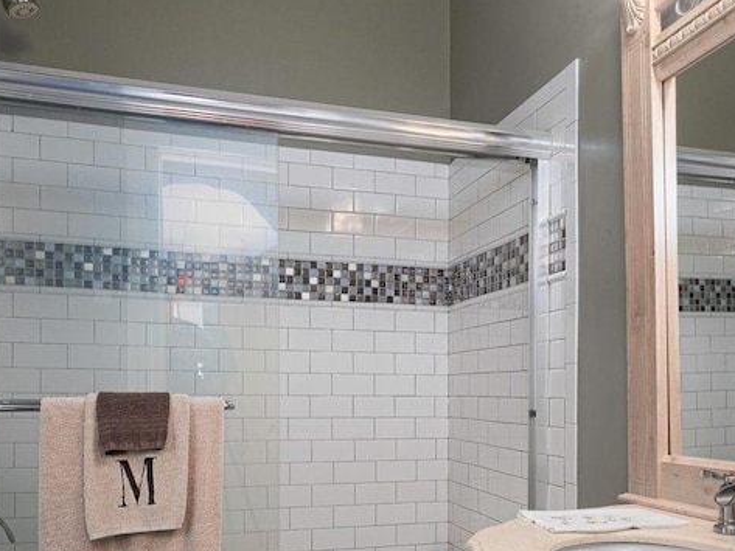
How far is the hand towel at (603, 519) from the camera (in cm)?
135.3
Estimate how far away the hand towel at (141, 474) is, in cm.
172.1
